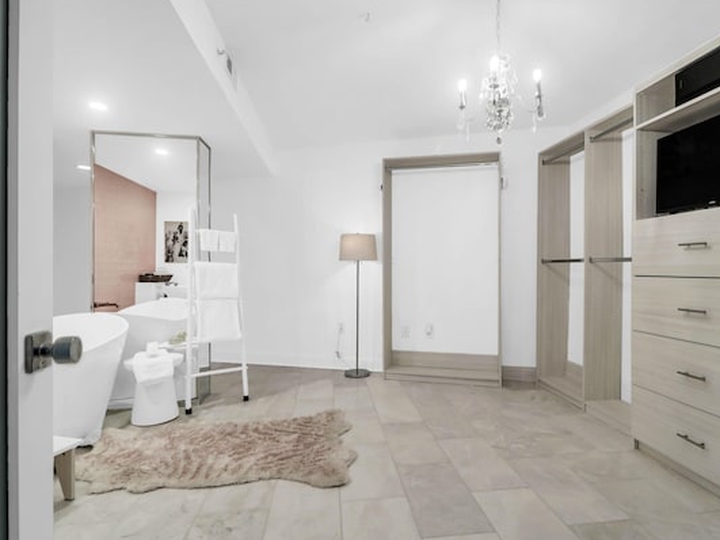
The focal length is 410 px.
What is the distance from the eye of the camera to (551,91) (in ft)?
10.3

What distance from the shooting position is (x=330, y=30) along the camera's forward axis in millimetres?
2571

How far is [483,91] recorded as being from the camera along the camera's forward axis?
2.32m

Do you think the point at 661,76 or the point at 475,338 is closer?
the point at 661,76

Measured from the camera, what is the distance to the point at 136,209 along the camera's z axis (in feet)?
11.5

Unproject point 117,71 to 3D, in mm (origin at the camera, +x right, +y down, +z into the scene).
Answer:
(-1354, -1115, 2398)

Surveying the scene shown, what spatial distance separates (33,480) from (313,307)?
384cm

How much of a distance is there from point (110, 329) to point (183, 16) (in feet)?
6.63

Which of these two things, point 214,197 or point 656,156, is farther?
point 214,197

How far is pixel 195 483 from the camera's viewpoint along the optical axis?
2.05 meters

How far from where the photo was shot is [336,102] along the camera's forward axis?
356 centimetres

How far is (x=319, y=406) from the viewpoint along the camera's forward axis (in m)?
3.22

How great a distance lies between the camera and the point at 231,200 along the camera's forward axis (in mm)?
4794

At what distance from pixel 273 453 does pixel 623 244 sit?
2836 mm

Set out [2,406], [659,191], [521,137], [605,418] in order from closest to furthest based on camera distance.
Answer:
[2,406] < [659,191] < [605,418] < [521,137]

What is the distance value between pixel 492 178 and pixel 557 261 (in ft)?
3.46

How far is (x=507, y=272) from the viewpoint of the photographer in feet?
12.7

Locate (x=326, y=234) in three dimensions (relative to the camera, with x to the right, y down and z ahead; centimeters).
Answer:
(-36, -39, 449)

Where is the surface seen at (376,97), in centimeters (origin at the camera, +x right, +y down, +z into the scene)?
(15, -145, 342)

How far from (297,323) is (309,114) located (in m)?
2.19

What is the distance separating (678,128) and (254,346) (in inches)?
168

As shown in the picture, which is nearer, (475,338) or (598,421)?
(598,421)

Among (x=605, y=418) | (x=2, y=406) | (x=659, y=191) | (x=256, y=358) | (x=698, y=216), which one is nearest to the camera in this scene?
(x=2, y=406)
